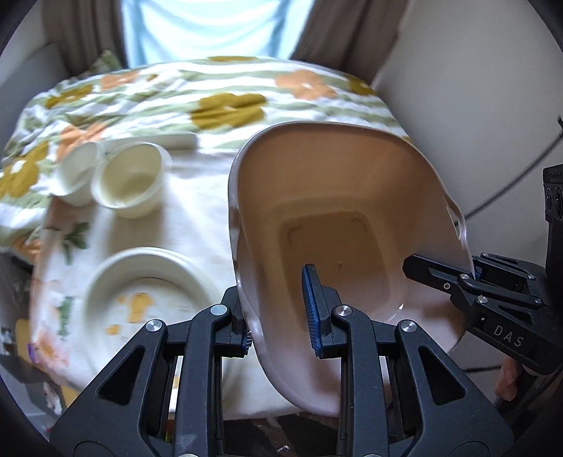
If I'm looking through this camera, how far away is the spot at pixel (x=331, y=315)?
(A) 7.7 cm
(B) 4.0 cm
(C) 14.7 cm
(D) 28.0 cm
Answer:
A
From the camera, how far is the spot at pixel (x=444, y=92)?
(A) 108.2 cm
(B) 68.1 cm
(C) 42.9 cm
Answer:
B
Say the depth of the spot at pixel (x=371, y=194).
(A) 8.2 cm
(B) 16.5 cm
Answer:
B
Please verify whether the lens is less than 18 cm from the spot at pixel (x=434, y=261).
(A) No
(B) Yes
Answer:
B
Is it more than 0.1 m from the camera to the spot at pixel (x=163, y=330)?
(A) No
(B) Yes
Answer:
A
